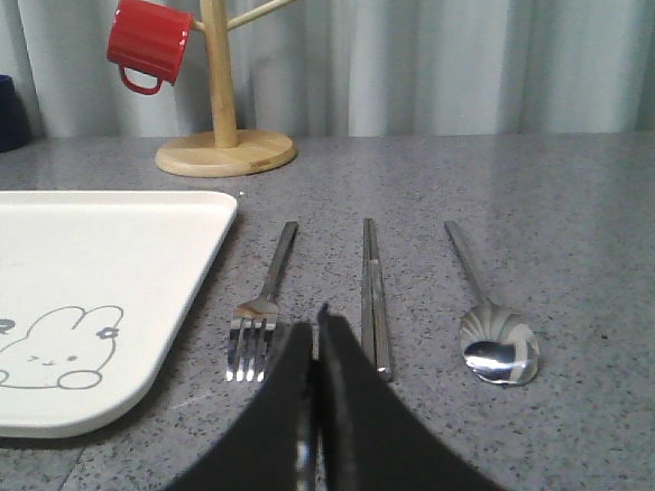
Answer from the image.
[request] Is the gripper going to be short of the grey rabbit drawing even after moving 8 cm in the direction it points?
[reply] Yes
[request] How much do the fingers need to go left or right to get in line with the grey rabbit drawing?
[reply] Left: 12.9 cm
